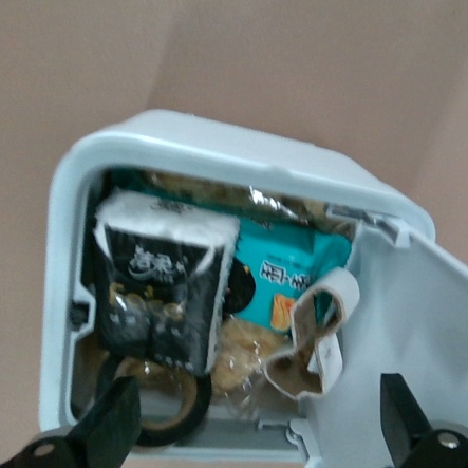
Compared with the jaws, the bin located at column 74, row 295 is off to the left.
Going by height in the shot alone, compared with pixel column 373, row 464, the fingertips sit higher.
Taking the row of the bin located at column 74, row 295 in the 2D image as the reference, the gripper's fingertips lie below it.
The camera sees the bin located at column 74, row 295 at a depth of 16.0 centimetres.
